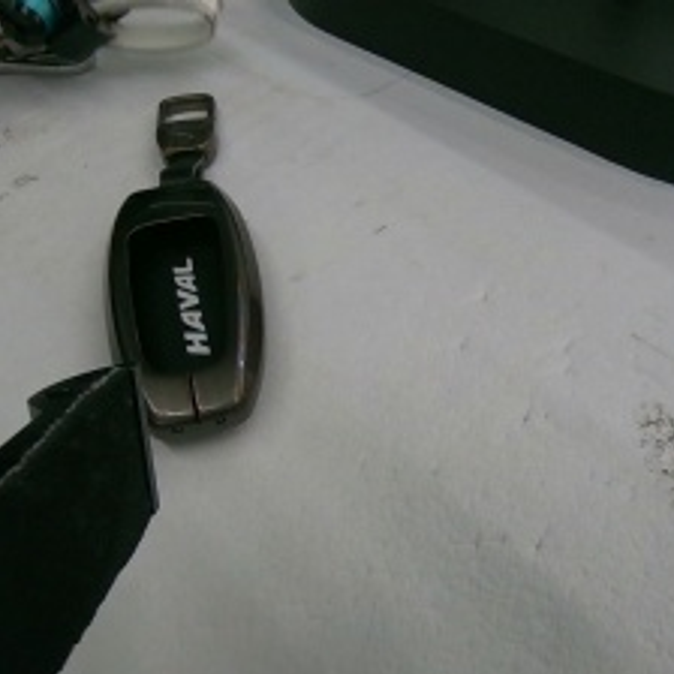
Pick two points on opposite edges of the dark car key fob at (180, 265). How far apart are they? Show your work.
True size: about 3.9 cm
Edges: (109, 273), (253, 257)
Size in pixels = sqrt((253 - 109)^2 + (273 - 257)^2) = 145 px
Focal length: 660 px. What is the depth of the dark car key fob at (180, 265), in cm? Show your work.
Distance = focal length * true size / size in pixels = 660 * 3.9 / 145 = 17.8 cm
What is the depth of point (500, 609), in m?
0.136
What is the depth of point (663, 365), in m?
0.175
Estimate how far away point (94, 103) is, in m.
0.256
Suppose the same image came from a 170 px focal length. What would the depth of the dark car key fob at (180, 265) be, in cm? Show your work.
Distance = focal length * true size / size in pixels = 170 * 3.9 / 145 = 4.6 cm
